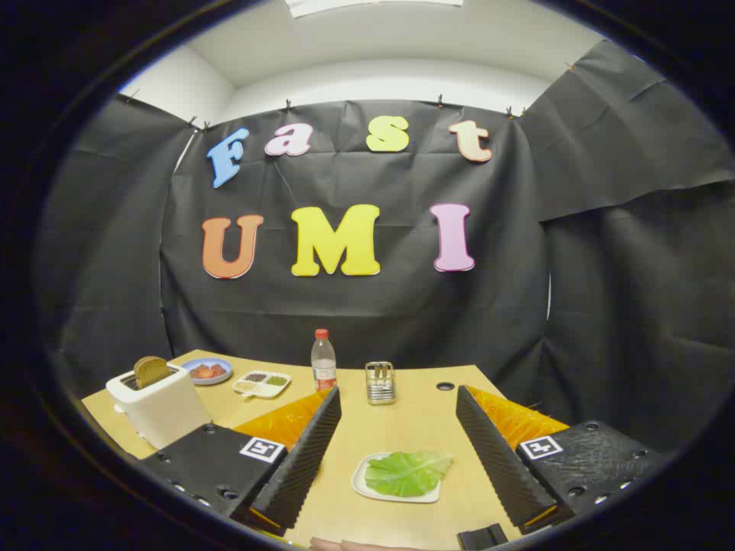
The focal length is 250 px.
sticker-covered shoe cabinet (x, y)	No sticker-covered shoe cabinet in view
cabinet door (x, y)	Not found
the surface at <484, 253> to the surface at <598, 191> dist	56.6 centimetres
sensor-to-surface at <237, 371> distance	71.9 centimetres
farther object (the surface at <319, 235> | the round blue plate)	The surface at <319, 235>
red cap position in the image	<322, 334>
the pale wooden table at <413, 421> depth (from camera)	47.6 centimetres
